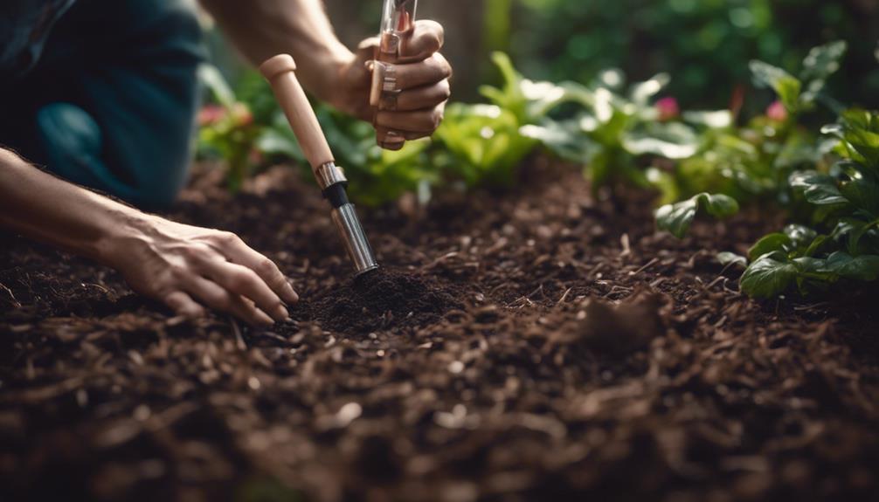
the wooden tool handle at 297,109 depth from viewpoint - 84.1cm
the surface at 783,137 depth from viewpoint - 104.8cm
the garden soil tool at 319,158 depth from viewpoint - 83.5cm
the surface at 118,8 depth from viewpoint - 112.8cm
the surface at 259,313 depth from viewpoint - 76.9cm
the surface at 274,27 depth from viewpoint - 105.0cm
